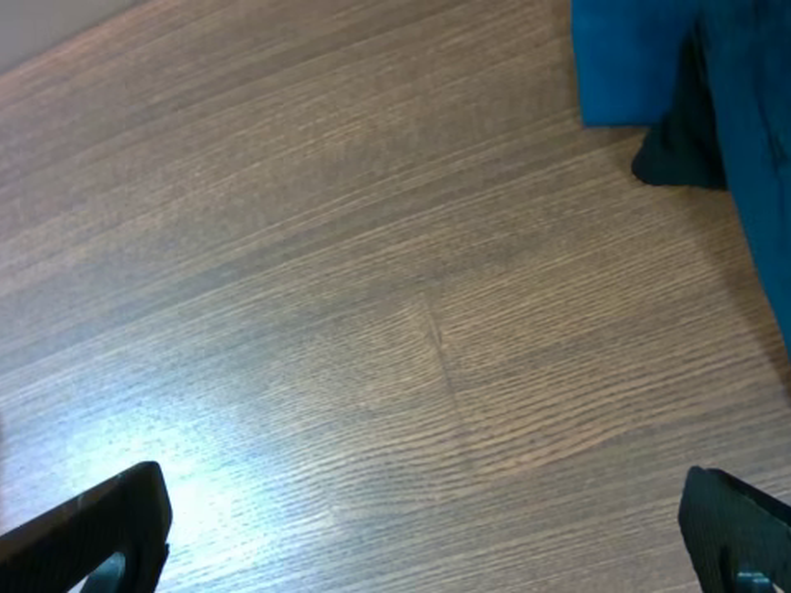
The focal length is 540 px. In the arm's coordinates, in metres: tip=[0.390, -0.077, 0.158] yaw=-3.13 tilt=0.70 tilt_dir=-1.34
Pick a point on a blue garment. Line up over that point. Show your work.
Blue garment: at (630, 32)
Where the gripper would land: (501, 456)
Error right in the image ~ 0.074 m
Error up in the image ~ 0.216 m
Image right, in the arm's axes = (cos(yaw), sin(yaw)) = (cos(-3.13), sin(-3.13)) = (-1.000, -0.012)
Image up, in the arm's axes = (-sin(yaw), cos(yaw)) = (0.012, -1.000)
Move = error right * image right + error up * image up = 0.074 * (-1.000, -0.012) + 0.216 * (0.012, -1.000) = (-0.071, -0.217) m
Goal = tip + move = (0.390, -0.077) + (-0.071, -0.217) = (0.319, -0.294) m
Length of the move = sqrt((-0.071)**2 + (-0.217)**2) = 0.228 m
Already lined up (within 0.02 m)? 0.228 >= 0.02, so no
